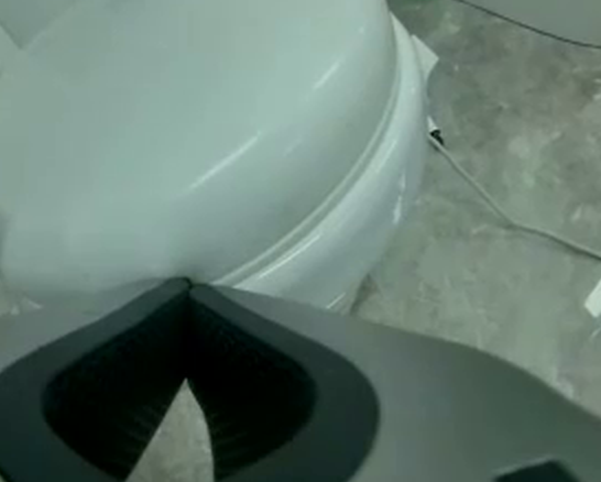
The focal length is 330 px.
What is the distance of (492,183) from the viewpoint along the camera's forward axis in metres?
0.56

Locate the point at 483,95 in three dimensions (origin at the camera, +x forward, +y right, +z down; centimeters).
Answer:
(63.5, 38.6, -26.2)

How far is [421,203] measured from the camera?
57.3 centimetres

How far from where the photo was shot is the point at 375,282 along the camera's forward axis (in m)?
0.54

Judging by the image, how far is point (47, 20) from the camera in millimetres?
306

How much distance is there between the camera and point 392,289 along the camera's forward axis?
0.53 meters

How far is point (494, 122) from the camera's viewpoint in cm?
60.4

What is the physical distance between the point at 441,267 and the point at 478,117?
0.31m

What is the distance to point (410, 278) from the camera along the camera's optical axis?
528 millimetres

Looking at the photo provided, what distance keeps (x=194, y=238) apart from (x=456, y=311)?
0.47 meters

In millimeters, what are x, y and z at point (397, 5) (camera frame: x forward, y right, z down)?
(833, 326, -645)

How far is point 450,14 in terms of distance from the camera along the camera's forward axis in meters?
0.76

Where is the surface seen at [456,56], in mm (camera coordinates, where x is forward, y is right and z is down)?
(696, 384, -388)

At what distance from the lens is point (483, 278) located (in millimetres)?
502
